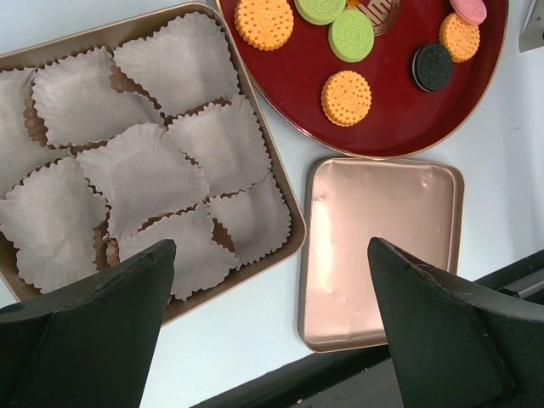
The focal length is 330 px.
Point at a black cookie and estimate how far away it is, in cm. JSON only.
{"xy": [431, 64], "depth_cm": 32.0}
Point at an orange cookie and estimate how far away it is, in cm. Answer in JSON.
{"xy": [265, 21], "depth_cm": 26.4}
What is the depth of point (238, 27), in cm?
26.1
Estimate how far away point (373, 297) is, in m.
0.342
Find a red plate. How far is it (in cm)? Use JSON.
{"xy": [409, 119], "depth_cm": 33.1}
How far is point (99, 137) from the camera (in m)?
0.229
